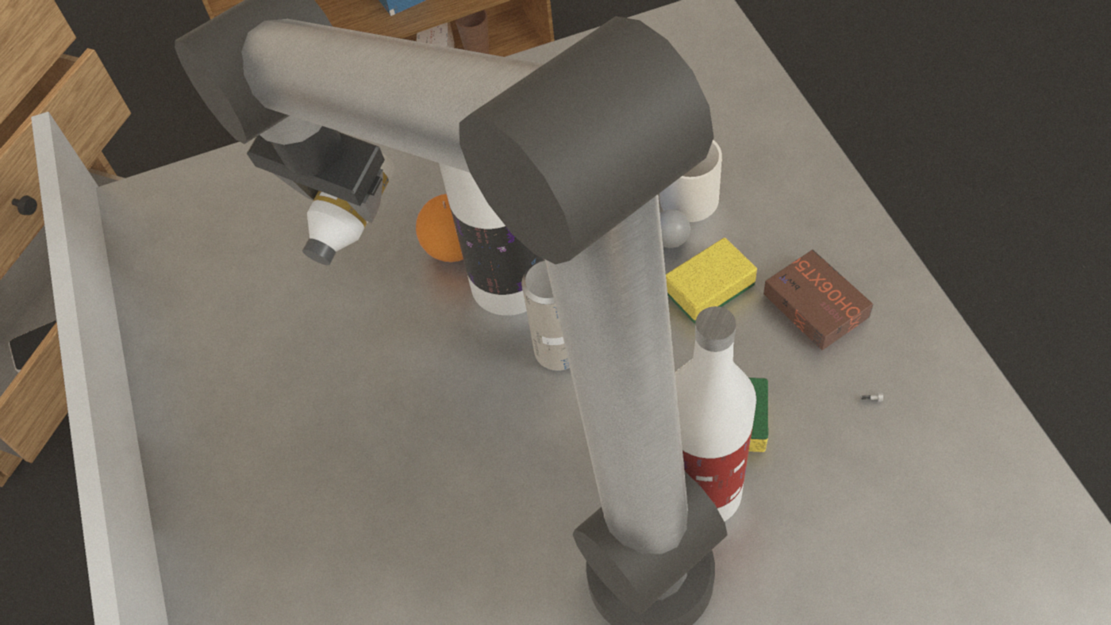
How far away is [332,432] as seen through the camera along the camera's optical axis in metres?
1.123

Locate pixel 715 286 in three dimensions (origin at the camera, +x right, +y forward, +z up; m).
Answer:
(0.170, 1.147, 0.027)

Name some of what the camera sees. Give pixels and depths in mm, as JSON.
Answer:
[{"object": "box", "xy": [817, 299], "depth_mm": 1134}, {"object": "bottle", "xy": [716, 412], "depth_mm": 864}]

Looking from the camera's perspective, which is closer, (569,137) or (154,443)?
(569,137)

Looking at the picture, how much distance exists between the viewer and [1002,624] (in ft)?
3.151

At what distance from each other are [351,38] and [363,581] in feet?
1.800

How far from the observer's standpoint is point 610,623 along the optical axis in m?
0.983

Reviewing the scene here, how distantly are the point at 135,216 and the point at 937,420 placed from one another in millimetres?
948

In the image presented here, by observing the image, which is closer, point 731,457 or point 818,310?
point 731,457

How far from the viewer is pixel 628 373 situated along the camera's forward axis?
2.199ft

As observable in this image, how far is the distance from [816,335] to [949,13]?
1431 millimetres

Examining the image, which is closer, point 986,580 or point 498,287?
point 986,580

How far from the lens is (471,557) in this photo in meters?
1.035

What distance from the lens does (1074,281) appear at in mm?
1878

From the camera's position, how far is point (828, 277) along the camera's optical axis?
1148mm

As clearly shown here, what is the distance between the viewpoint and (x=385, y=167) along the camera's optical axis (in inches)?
42.39

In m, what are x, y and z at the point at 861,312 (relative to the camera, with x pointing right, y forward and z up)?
(0.318, 1.121, 0.000)

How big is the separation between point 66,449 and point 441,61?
4.948ft
